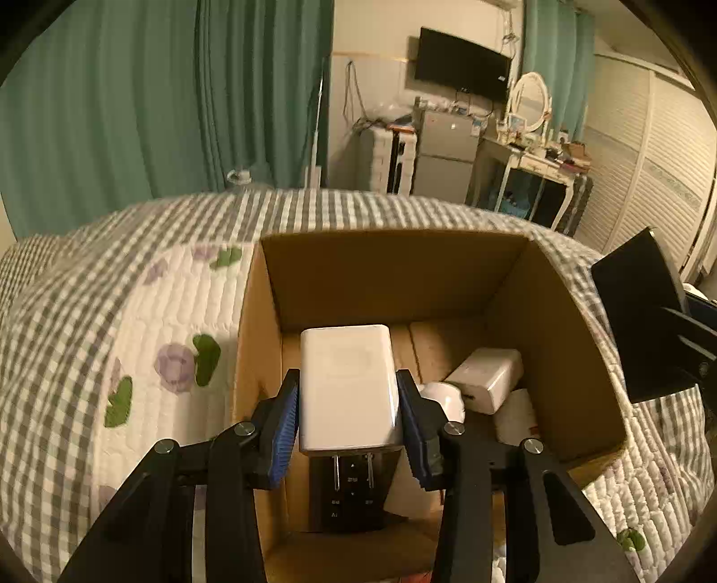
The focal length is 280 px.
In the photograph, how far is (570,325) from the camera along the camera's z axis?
0.15m

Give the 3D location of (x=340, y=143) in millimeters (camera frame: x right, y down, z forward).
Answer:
(-51, -1138, 1687)

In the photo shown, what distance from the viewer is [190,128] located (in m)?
1.30

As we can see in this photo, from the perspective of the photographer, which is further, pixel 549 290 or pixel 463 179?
pixel 463 179

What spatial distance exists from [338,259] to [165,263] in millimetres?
215

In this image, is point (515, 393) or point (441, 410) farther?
point (515, 393)

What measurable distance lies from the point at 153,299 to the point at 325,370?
0.753 ft

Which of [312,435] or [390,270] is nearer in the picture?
[312,435]

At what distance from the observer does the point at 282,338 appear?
235mm

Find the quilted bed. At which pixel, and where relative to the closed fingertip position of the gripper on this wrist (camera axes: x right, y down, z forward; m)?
(148,314), offset (-0.194, -0.027, 0.088)

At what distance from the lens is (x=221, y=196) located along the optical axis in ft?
1.29

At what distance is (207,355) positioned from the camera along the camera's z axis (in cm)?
21.8

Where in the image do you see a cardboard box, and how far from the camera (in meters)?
(390, 278), 0.209 meters

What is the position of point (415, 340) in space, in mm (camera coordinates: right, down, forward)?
(61, 31, 245)

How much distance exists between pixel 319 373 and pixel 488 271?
18.5 cm

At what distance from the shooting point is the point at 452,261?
8.02 inches

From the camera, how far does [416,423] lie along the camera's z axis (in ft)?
0.26

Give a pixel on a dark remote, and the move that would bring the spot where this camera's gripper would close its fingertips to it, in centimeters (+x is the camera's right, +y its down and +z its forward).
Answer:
(352, 489), offset (0.3, 8.8, 2.6)

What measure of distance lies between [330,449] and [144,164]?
146.2 cm

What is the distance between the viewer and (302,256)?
181 millimetres

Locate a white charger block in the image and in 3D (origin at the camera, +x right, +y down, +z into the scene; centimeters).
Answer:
[347, 386], at (0.0, 2.9, 9.9)

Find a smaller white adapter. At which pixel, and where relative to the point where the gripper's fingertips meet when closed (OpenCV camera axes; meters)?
[486,379], offset (0.101, 0.018, 0.046)
